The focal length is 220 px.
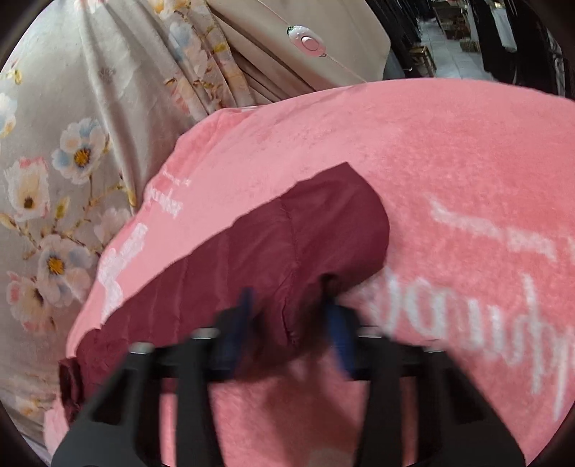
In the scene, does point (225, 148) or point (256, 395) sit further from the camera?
point (225, 148)

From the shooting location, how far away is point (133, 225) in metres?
0.490

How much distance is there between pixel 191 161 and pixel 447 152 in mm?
511

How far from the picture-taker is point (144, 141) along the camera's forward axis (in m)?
0.463

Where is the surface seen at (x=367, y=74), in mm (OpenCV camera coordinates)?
(281, -556, 586)

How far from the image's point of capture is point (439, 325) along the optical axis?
86 mm

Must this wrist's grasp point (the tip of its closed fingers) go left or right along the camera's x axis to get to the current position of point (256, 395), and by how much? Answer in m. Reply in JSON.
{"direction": "left", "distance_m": 0.020}

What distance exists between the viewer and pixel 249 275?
15.4 centimetres

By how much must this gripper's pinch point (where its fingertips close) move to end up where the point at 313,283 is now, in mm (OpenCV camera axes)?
(13, -9, -8)

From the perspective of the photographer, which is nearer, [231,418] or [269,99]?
[231,418]

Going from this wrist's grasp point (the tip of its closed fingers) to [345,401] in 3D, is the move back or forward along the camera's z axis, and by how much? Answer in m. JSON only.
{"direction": "back", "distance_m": 0.042}

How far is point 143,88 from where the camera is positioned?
0.397 metres

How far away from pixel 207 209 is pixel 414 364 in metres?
0.286

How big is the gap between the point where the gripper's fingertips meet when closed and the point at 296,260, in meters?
0.023

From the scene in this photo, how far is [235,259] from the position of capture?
0.175 metres

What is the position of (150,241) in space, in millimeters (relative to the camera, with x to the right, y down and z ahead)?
(-253, 14, 353)

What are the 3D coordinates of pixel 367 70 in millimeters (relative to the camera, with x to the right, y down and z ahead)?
(279, -569, 577)

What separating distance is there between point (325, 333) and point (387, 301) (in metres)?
0.040

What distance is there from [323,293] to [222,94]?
0.637m

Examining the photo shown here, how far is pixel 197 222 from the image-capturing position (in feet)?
0.931

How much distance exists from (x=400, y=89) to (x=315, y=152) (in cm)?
16.3

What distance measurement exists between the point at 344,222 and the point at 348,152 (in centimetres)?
9.6

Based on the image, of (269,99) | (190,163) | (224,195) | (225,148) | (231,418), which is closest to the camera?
(231,418)

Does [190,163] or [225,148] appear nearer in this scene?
[225,148]

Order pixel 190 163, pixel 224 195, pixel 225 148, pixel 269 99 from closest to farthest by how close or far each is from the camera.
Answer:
1. pixel 224 195
2. pixel 225 148
3. pixel 190 163
4. pixel 269 99

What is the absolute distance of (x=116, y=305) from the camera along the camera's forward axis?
304 mm

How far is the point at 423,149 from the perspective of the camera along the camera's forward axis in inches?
6.02
